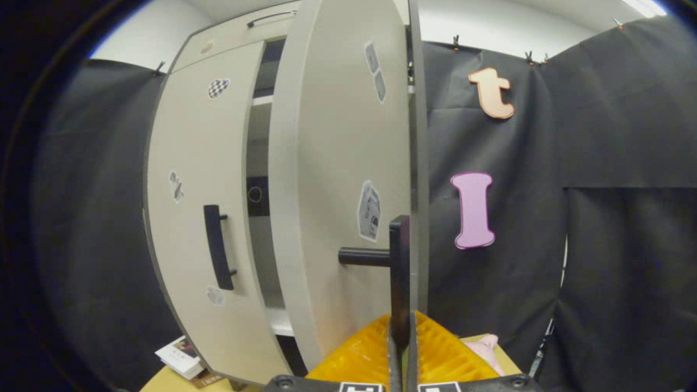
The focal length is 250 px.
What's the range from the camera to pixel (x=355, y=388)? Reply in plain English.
The z-distance from the camera to pixel (x=355, y=388) is 56 mm.
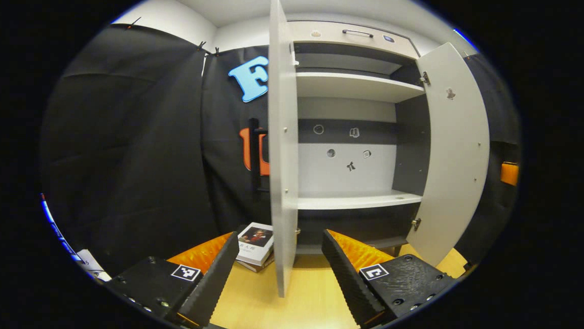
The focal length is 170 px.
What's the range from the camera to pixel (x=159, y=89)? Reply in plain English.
The z-distance from the camera to pixel (x=159, y=89) is 486 mm.
